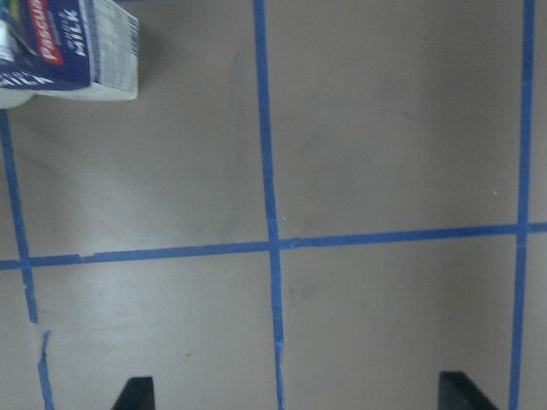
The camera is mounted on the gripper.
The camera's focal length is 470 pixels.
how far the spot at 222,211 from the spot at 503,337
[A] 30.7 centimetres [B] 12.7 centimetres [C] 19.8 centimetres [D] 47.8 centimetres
[A]
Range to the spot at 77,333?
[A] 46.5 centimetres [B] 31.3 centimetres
[A]
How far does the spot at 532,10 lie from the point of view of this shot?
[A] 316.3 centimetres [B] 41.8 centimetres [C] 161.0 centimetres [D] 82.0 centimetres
[B]
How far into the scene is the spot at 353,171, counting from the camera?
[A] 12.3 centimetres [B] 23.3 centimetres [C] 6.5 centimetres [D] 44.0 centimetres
[D]
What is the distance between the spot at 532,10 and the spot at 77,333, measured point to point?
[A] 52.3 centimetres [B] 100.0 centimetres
[A]
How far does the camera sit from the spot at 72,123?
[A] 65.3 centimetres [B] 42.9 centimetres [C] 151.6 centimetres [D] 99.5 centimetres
[B]
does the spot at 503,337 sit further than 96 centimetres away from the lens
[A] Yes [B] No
[B]
